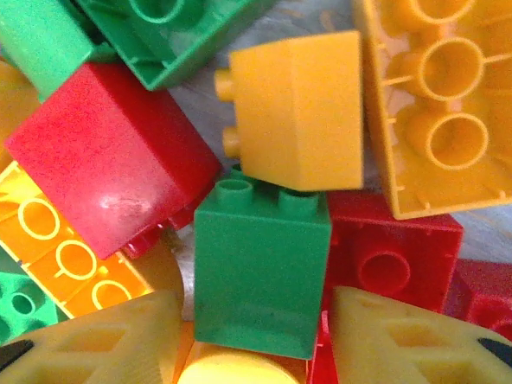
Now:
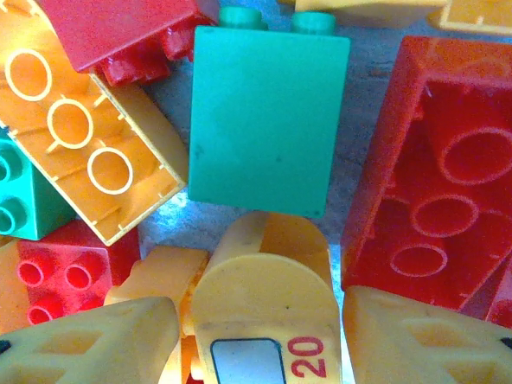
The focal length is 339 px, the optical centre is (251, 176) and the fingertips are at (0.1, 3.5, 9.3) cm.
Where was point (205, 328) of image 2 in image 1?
out of view
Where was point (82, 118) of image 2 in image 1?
[87, 257]
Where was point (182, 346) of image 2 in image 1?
out of view
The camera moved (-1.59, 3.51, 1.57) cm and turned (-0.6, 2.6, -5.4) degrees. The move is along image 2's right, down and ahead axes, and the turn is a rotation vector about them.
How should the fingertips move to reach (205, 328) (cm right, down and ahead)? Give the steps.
Match in image 1: out of view, so can't triangulate
Depth ≈ 8.7 cm
Right of the camera = (x − centre x) × depth / focal length = (205 − 251) × 8.7 / 339 = -1.2 cm
Down from the camera = (y − centre y) × depth / focal length = (328 − 176) × 8.7 / 339 = 3.9 cm
From the fingertips = (right, down, depth) − fingertips = (-1.2, 3.9, 8.7) − (0.1, 3.5, 9.3) = (-1.3, 0.4, -0.6) cm
Is that point where the fingertips would close? yes
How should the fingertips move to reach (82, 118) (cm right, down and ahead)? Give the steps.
Match in image 1: (87, 257)
Lens distortion: small
With the camera's turn undone = (87, 257) rotated by (0.6, -2.6, 5.4) degrees = (61, 238)
Shift in y = 238 − 118 = 120 px
Pixels from centre = 238 − 176 = 62 px
Depth = (focal length × move down − pixels from centre × move ahead) / shift = (339 × 3.51 − 62 × 1.57) / 120 = (1189.89 − 97.34) / 120 = 1092.55 / 120 = 9.1 cm
Right of the camera = (x − centre x) × depth / focal length = (82 − 251) × 9.1 / 339 = -4.5 cm
Down from the camera = (y − centre y) × depth / focal length = (118 − 176) × 9.1 / 339 = -1.6 cm
From the fingertips = (right, down, depth) − fingertips = (-4.5, -1.6, 9.1) − (0.1, 3.5, 9.3) = (-4.6, -5.1, -0.2) cm
Is that point where the fingertips would close? no
